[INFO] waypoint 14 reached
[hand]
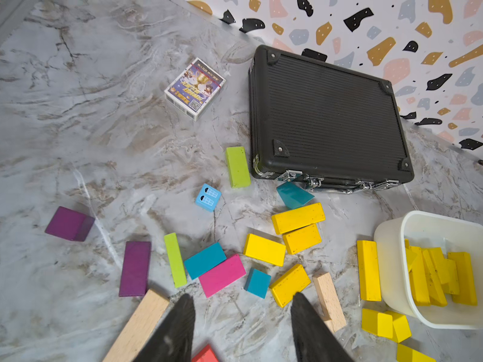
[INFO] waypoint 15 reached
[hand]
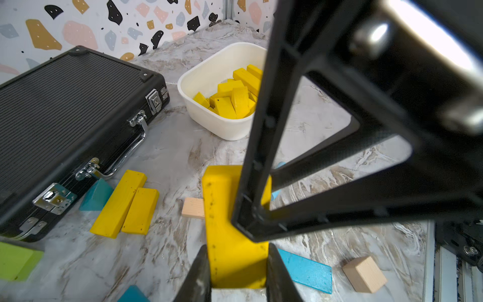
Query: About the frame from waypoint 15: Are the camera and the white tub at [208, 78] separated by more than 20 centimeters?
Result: Yep
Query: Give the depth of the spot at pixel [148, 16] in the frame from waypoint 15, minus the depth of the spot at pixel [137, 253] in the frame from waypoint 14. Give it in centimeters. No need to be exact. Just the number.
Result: 21
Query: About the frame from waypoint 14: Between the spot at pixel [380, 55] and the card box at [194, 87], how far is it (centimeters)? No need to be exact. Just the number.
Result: 39
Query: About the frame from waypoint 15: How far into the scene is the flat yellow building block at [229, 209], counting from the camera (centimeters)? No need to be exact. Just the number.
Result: 7
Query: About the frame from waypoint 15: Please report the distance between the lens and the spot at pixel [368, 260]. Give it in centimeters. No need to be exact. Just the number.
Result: 22
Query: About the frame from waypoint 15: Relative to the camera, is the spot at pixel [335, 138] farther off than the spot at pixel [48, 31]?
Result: Nope
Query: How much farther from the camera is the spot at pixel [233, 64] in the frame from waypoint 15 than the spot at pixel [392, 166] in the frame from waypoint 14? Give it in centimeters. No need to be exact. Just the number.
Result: 7
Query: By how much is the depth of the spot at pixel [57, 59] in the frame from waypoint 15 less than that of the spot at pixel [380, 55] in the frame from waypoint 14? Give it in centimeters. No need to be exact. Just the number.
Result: 11
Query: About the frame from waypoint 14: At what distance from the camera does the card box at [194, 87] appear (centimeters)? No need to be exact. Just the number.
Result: 33
